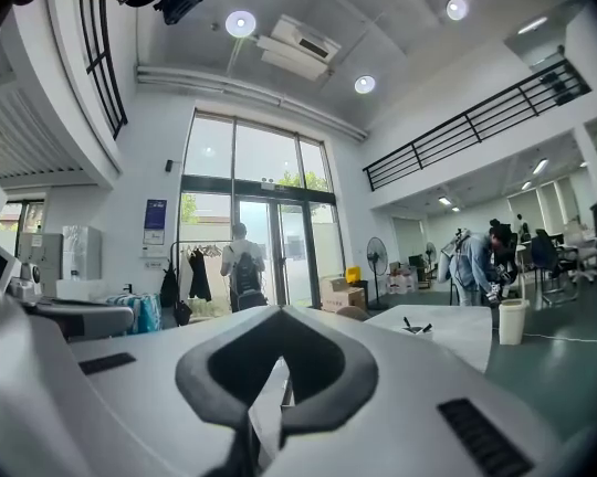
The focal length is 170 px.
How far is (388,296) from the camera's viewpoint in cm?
362.1

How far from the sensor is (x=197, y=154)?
2557mm

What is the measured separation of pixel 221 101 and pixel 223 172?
1.665 metres

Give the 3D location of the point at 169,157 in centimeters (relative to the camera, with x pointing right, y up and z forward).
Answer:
(-202.6, 126.6, 201.5)

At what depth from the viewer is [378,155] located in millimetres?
4098

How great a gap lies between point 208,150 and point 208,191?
90.0 cm

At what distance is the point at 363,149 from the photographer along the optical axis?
4519 millimetres

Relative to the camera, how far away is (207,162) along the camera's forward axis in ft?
8.676

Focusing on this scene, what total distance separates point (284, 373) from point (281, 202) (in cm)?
308.4

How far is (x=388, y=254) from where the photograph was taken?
4.425 metres

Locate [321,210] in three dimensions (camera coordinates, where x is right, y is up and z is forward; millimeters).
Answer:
(543, 667, 3914)

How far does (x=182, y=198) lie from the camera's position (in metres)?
2.358

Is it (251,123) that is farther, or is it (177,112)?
(251,123)

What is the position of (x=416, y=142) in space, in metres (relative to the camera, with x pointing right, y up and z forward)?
(2.841, 2.202, 3.171)

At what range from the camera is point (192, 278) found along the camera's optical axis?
1.873 metres

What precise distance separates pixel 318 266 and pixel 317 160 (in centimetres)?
279.7

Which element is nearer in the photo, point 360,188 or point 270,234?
point 270,234

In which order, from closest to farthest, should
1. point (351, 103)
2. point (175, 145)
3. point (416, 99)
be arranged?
point (175, 145), point (416, 99), point (351, 103)

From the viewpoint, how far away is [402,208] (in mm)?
5164

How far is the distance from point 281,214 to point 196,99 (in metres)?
2.993

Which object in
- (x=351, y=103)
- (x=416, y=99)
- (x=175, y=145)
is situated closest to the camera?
(x=175, y=145)

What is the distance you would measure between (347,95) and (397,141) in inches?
78.47

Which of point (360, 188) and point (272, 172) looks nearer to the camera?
point (272, 172)
